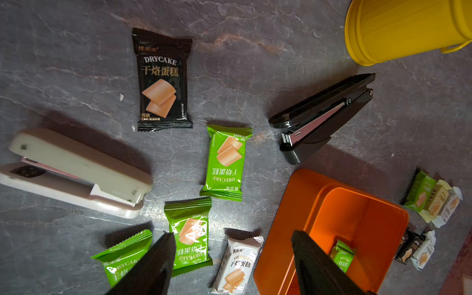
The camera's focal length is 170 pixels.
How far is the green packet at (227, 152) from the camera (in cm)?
18.9
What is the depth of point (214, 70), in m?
0.182
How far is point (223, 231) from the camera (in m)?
0.222
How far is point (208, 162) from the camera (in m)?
0.185
